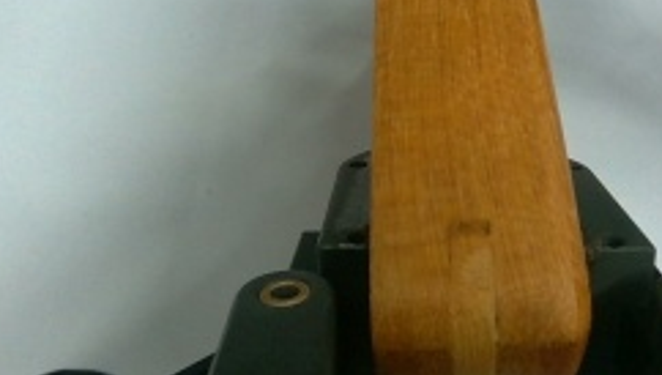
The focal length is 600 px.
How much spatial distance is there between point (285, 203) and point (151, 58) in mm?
69

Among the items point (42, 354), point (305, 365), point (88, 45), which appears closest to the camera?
point (305, 365)

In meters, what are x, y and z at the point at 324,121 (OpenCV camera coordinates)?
(-0.002, -0.023, 0.207)

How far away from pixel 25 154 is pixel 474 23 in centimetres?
14.6

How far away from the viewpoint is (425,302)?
65 millimetres

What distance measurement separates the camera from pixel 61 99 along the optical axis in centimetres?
19.3

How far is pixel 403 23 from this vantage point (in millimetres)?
87

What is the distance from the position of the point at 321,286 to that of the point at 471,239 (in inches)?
0.84

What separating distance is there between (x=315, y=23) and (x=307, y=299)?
172mm

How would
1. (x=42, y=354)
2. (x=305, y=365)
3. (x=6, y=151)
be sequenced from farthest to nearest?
(x=6, y=151) > (x=42, y=354) > (x=305, y=365)

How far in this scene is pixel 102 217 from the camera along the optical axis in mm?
177

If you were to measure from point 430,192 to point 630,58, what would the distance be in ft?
0.748

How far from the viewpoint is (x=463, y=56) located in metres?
0.082

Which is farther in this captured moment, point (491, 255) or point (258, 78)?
point (258, 78)

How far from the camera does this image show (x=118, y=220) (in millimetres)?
177

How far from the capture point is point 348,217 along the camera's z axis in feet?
0.297

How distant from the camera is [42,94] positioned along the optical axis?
0.193 meters

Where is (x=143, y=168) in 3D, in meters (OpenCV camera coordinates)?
(-0.056, -0.006, 0.187)

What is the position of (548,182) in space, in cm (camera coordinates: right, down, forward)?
(2.7, -0.1, 7.0)

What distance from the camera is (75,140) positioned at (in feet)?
0.614

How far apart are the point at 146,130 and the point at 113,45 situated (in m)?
0.036

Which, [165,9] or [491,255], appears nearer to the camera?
[491,255]
